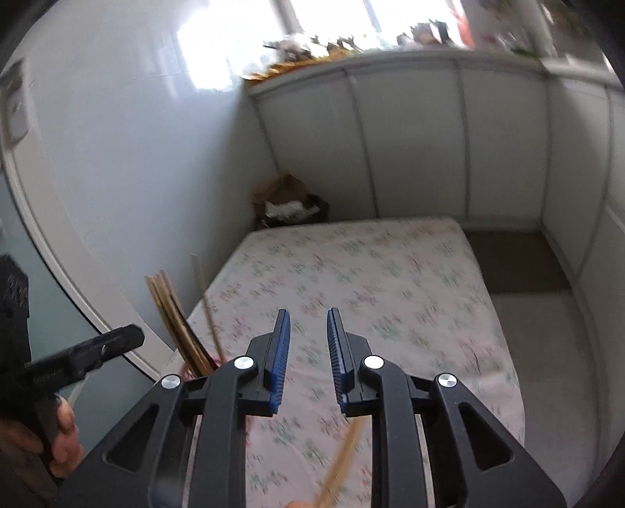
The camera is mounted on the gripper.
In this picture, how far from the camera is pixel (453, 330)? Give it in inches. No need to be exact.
Estimated at 12 in.

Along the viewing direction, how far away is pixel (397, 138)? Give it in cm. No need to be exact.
It's 77 cm away.

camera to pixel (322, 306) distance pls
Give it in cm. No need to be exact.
Pixel (322, 306) sits about 42 cm away.

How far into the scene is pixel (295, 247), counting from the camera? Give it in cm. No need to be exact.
Its depth is about 59 cm.

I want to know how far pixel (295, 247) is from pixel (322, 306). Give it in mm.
212 mm

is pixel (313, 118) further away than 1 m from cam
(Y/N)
N

